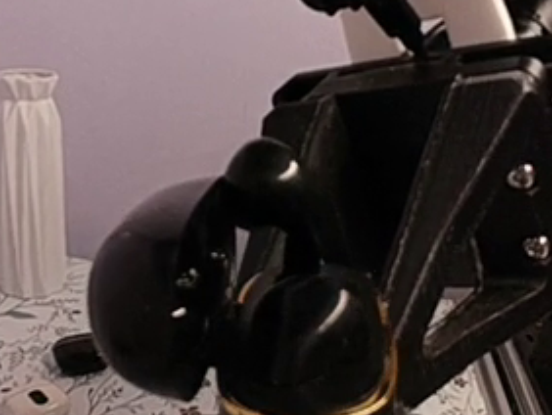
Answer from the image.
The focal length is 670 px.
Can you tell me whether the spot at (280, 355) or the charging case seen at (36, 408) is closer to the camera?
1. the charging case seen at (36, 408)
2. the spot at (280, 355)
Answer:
2
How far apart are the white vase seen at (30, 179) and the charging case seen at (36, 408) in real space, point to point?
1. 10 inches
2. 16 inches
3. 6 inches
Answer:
1
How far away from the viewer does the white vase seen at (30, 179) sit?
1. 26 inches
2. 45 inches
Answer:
1
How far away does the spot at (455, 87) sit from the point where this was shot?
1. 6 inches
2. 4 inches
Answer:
1
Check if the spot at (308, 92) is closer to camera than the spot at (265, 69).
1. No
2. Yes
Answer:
2
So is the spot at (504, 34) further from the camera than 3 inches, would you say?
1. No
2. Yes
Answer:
2
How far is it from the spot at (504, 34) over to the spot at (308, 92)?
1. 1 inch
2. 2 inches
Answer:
2
